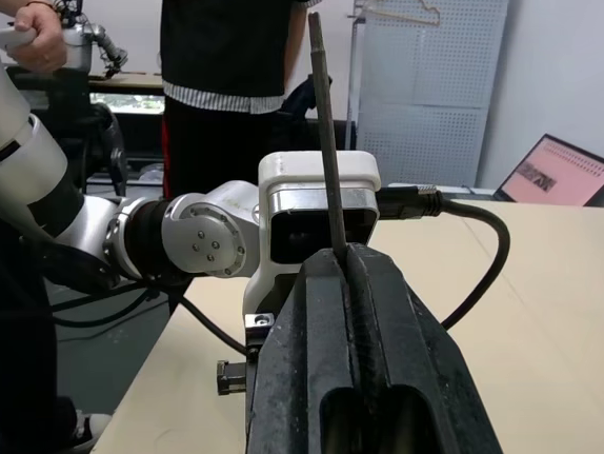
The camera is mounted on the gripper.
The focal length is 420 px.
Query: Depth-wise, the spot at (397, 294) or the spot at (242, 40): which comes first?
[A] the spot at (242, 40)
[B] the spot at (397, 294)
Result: [B] the spot at (397, 294)
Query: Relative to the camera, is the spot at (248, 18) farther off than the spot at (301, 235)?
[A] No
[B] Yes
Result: [B] Yes
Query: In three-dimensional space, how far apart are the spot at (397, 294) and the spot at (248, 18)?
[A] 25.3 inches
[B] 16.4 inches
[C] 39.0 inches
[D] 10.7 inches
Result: [C] 39.0 inches
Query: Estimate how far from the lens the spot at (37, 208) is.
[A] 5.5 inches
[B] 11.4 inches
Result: [B] 11.4 inches
